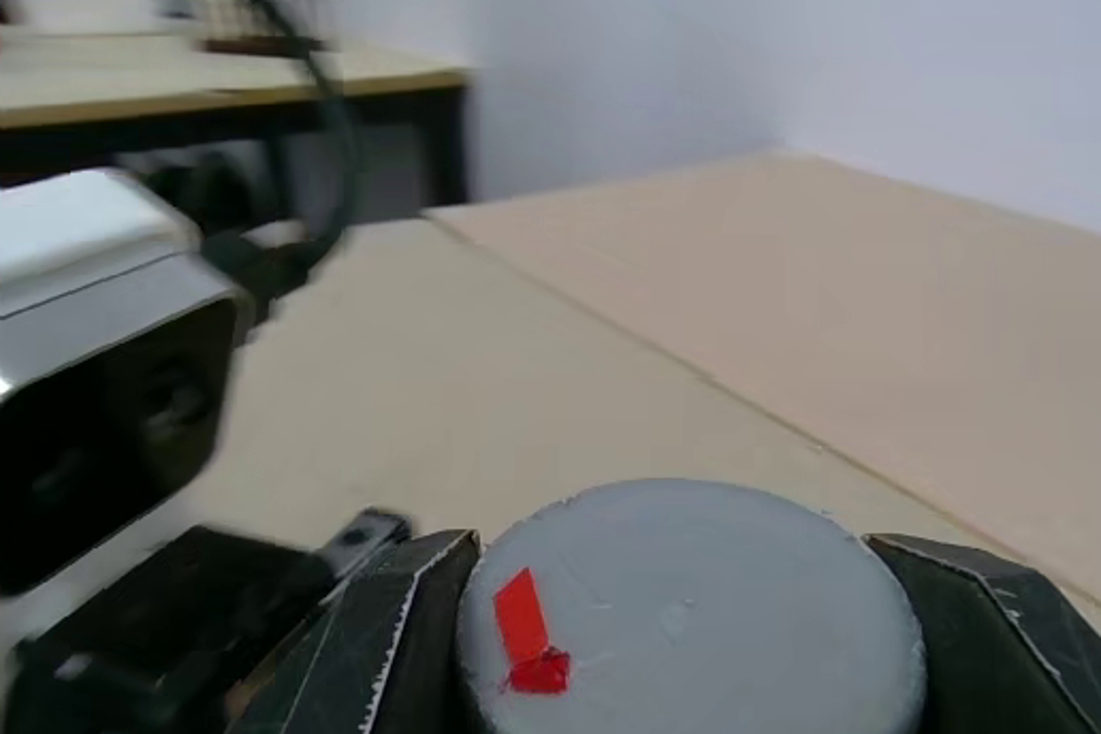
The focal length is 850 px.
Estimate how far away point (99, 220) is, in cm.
10.9
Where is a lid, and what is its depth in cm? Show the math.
Position in the image: (690, 649)
Opposite edges: (466, 678), (922, 678)
Size in pixels = 922 - 466 = 456 px
True size ≈ 4.2 cm
Depth = focal length · true size / size in pixels = 850 · 4.2 / 456 = 7.8 cm
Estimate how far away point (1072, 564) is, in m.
0.302
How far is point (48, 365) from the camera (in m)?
0.095
